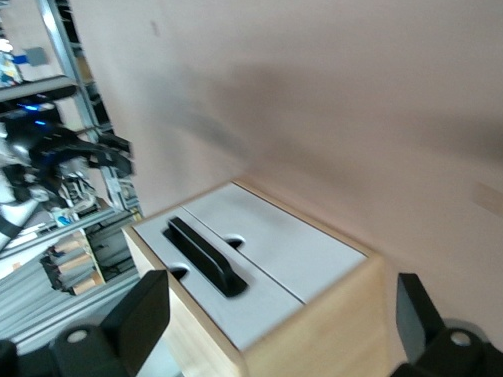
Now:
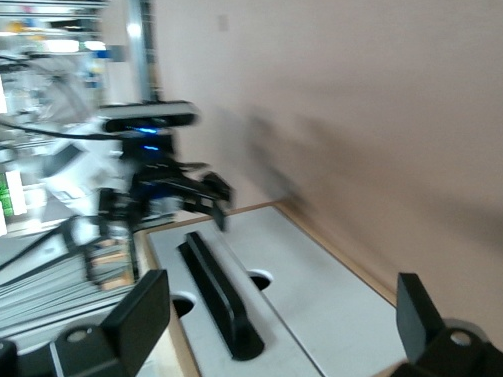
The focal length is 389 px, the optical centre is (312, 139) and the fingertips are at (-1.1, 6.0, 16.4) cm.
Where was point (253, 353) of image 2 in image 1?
[241, 291]
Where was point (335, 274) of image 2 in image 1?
[292, 226]
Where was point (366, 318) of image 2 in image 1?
[317, 251]
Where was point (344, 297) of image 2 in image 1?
[300, 240]
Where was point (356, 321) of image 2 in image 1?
[310, 254]
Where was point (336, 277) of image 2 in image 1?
[293, 228]
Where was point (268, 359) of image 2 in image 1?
[252, 293]
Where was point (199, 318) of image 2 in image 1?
[195, 278]
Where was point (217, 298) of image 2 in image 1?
[207, 261]
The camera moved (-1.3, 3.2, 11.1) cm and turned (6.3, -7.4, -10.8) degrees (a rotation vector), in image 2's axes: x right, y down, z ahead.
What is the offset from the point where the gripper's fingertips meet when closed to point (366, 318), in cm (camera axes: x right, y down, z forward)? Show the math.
In image 1: (317, 251)
Lens distortion: small
Corrected for the turn = (317, 251) rotated by (-6.3, 7.4, 10.8) degrees = (342, 303)
Shift in x = 342 − 366 = -24 px
Pixels from centre = 342 − 312 = 30 px
Depth = (focal length × move right − pixels from centre × move ahead) / shift = (389 × (-1.3) − 30 × 11.1) / (-24) = (-505.7 − 333) / (-24) = -838.7 / (-24) = 34.9 cm
Right of the camera = (x − centre x) × depth / focal length = (366 − 312) × 34.9 / 389 = 4.8 cm
Down from the camera = (y − centre y) × depth / focal length = (318 − 139) × 34.9 / 389 = 16.1 cm
Offset = (right, down, depth) − fingertips = (4.8, 16.1, 34.9) − (-1.1, 6.0, 16.4) = (5.9, 10.1, 18.5) cm
Is that point where the fingertips would close? no
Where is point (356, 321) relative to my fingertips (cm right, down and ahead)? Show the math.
In image 1: (310, 254)
Lens distortion: small
Corrected for the turn = (310, 254) rotated by (-6.3, 7.4, 10.8) degrees = (334, 305)
Shift in x = 334 − 356 = -22 px
Pixels from centre = 334 − 312 = 22 px
Depth = (focal length × move right − pixels from centre × move ahead) / shift = (389 × (-1.3) − 22 × 11.1) / (-22) = (-505.7 − 244.2) / (-22) = -749.9 / (-22) = 34.1 cm
Right of the camera ≈ 3.9 cm
Down from the camera ≈ 16.1 cm
Offset = (right, down, depth) − fingertips = (3.9, 16.1, 34.1) − (-1.1, 6.0, 16.4) = (5.0, 10.1, 17.7) cm
Is that point where the fingertips would close? no
